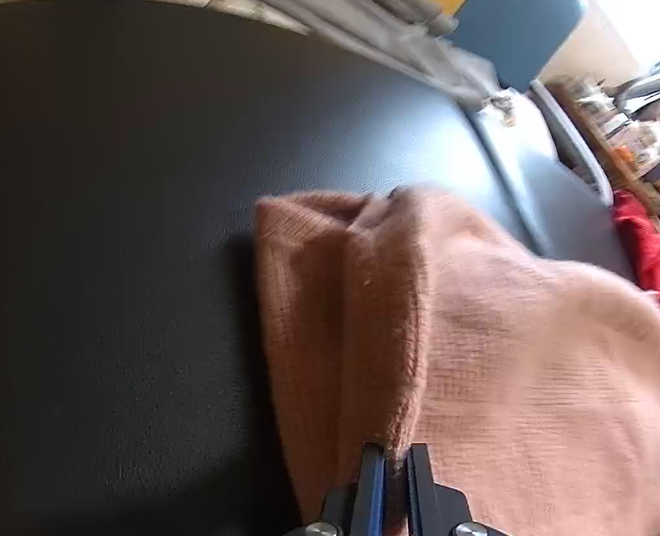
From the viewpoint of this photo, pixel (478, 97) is 29.3 inches away.
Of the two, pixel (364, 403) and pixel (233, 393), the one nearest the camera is pixel (364, 403).
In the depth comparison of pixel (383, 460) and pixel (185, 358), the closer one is pixel (383, 460).
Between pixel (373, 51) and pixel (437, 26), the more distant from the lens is pixel (437, 26).
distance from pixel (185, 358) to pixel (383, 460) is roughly 3.6 inches
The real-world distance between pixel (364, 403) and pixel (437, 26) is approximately 38.2 inches.
